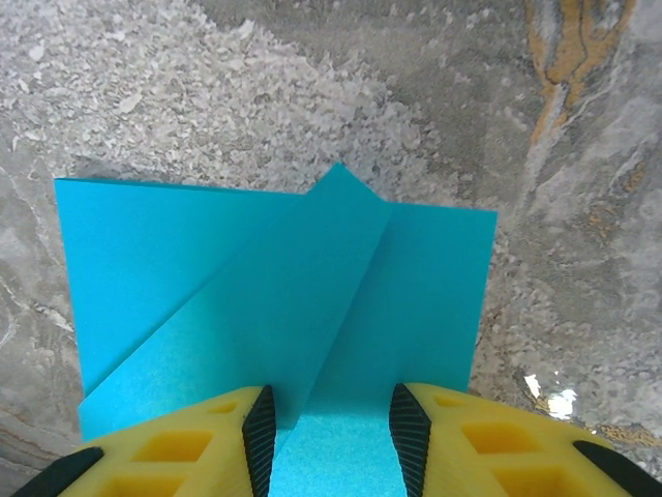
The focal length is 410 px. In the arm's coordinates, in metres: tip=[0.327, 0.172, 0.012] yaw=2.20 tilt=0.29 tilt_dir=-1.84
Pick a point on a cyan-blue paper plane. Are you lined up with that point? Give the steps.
Cyan-blue paper plane: pixel (334, 294)
Spot straight below the gripper: (336, 402)
Offset right in the image ≈ 0.001 m
Offset up in the image ≈ 0.027 m
Image right, in the arm's axes = (cos(yaw), sin(yaw)) = (cos(2.20), sin(2.20)) = (-0.589, 0.808)
Image up, in the arm's axes = (-sin(yaw), cos(yaw)) = (-0.808, -0.589)
Move = offset right × image right + offset up × image up = 0.001 × (-0.589, 0.808) + 0.027 × (-0.808, -0.589) = (-0.022, -0.015) m
Target = tip + move = (0.327, 0.172) + (-0.022, -0.015) = (0.305, 0.157) m
Distance to move = √((-0.022)² + (-0.015)²) = 0.027 m
Lined up (within 0.02 m)? 0.027 ≥ 0.02, so no
